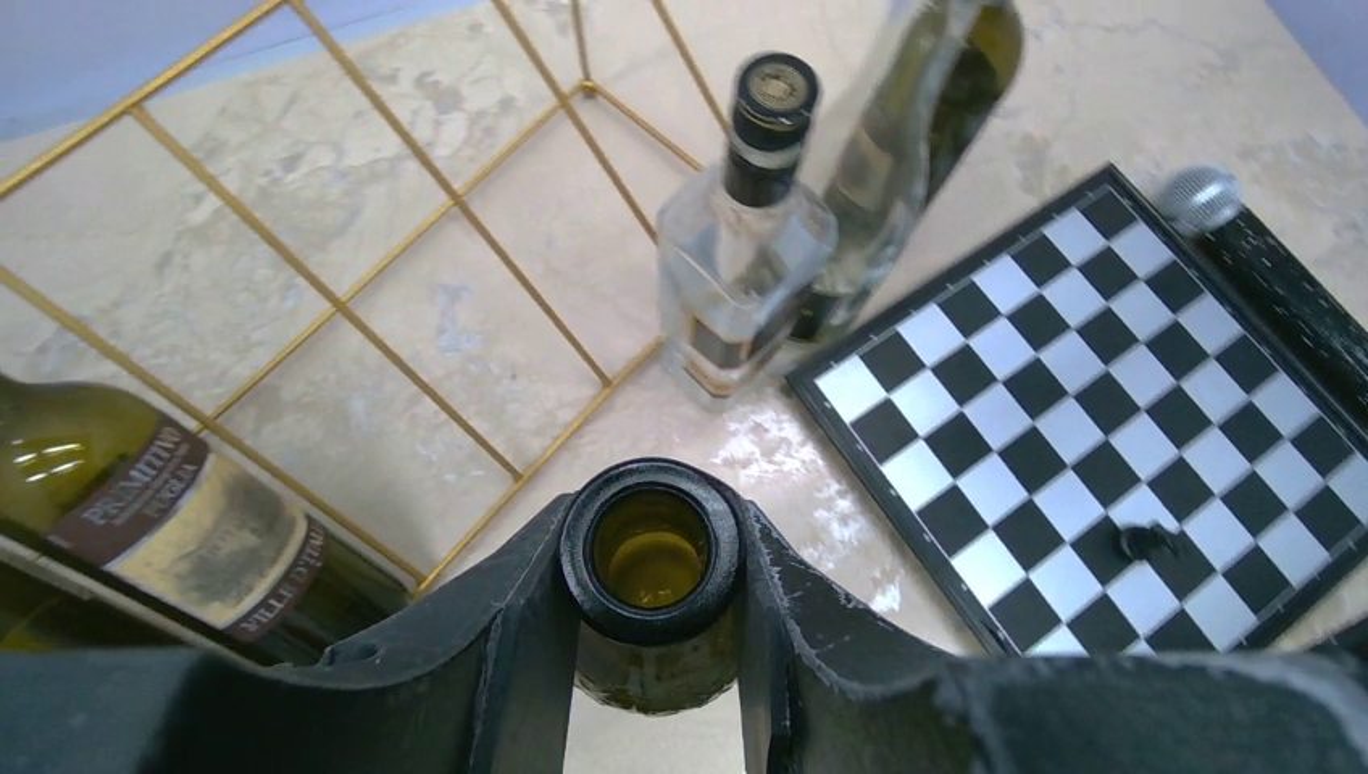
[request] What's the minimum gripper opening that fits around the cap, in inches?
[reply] 1.0
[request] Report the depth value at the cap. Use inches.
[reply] 8.9
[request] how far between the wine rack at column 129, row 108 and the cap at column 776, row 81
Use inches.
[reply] 11.0
